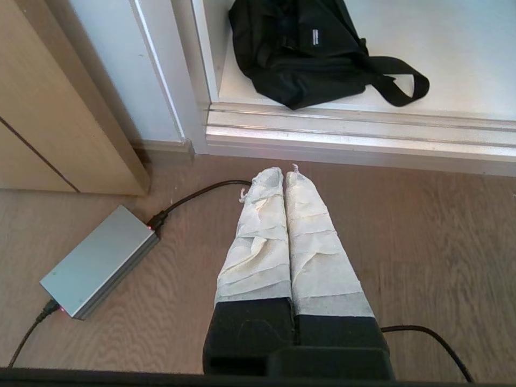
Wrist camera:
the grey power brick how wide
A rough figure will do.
About 11 centimeters

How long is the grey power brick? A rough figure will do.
About 22 centimeters

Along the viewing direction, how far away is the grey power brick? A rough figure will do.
About 68 centimeters

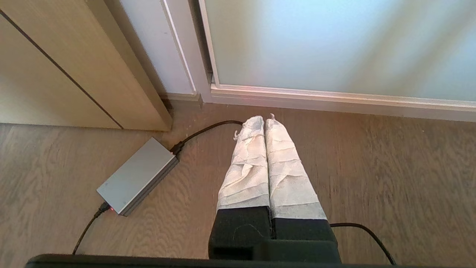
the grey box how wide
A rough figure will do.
About 11 centimeters

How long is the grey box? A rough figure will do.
About 22 centimeters

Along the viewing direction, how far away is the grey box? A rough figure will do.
About 69 centimeters

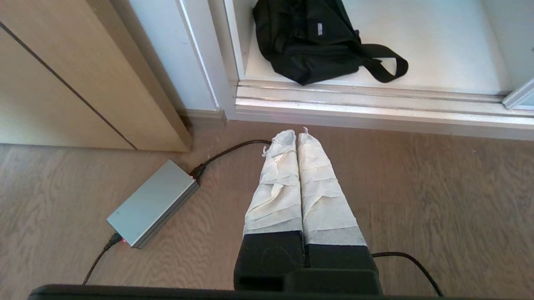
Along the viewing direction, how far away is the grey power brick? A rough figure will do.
About 68 centimeters

